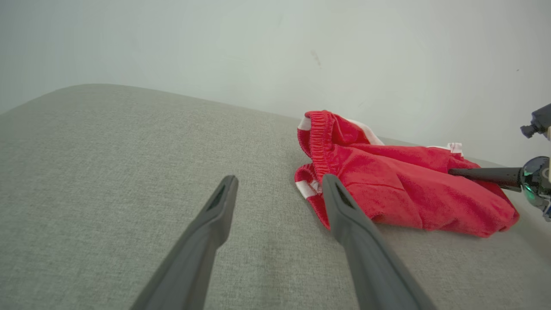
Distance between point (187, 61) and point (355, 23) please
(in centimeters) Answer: 39.3
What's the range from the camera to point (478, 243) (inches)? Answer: 8.1
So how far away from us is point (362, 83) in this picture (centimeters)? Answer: 53.5
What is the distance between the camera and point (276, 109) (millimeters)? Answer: 568
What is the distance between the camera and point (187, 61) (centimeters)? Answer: 50.2
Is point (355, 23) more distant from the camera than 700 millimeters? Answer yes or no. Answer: No
